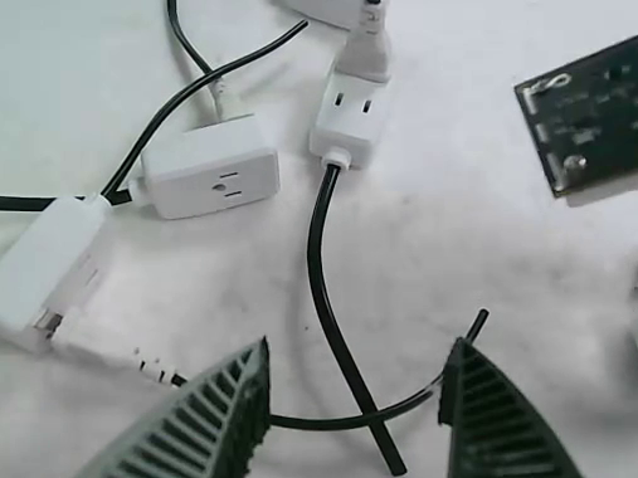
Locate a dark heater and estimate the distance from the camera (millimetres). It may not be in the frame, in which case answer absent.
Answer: absent
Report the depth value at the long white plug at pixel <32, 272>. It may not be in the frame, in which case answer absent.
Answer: 182mm or so.
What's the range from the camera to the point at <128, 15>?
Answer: Estimated at 288mm.
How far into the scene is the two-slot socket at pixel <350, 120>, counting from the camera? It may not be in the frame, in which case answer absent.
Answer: The depth is 234mm.
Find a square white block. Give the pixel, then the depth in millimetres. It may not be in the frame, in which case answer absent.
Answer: <212, 166>, 209mm
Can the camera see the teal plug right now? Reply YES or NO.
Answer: NO
